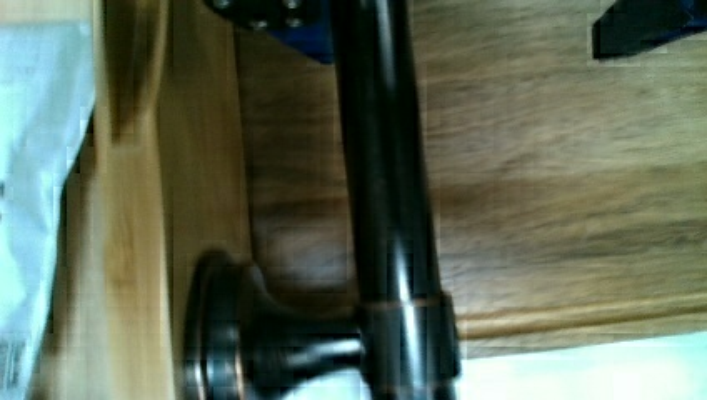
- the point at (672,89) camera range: 21 centimeters
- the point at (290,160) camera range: 20 centimeters
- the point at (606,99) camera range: 21 centimeters
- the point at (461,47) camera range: 21 centimeters
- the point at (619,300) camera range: 20 centimeters
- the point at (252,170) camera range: 20 centimeters
